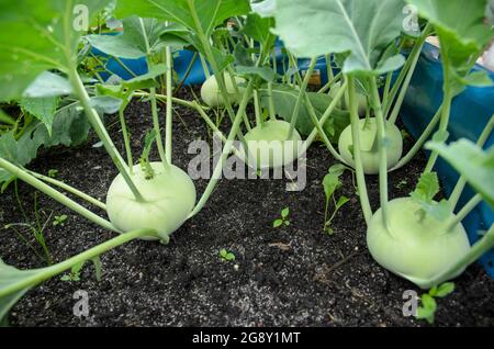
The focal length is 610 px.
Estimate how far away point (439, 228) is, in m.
0.56
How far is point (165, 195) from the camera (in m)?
0.61
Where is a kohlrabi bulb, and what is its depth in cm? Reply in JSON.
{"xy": [415, 243], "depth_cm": 55.4}
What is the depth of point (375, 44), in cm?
55.6
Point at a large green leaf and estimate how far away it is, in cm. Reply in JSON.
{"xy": [304, 116], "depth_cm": 76.2}
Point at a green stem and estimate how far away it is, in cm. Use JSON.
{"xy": [381, 149], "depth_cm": 56.1}
